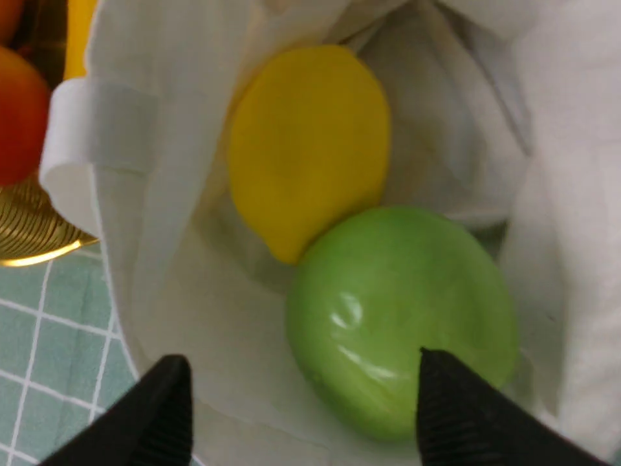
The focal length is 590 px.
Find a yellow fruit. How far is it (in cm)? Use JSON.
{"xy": [312, 118], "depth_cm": 21.2}
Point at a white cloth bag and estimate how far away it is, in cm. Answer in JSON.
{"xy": [539, 149], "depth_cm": 23.7}
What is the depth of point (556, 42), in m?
0.220
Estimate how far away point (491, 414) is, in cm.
8.8
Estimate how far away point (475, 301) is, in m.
0.186
